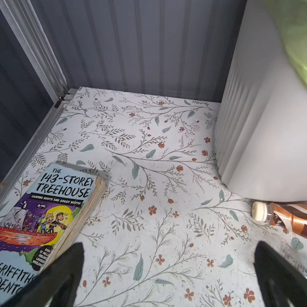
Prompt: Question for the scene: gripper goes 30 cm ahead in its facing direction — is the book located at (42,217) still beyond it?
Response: No.

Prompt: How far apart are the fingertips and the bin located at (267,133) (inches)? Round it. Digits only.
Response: 7

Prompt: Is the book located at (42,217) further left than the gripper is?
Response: Yes.

